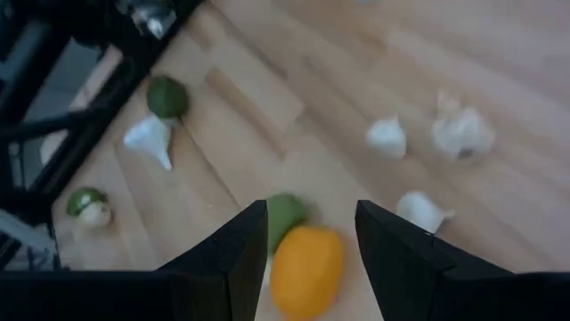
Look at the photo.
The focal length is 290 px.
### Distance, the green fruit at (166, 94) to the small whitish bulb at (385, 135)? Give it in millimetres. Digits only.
296

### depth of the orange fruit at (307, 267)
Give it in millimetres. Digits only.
220

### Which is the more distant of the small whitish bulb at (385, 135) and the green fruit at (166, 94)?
green fruit

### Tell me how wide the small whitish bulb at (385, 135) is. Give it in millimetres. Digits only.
32

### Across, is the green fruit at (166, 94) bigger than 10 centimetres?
No

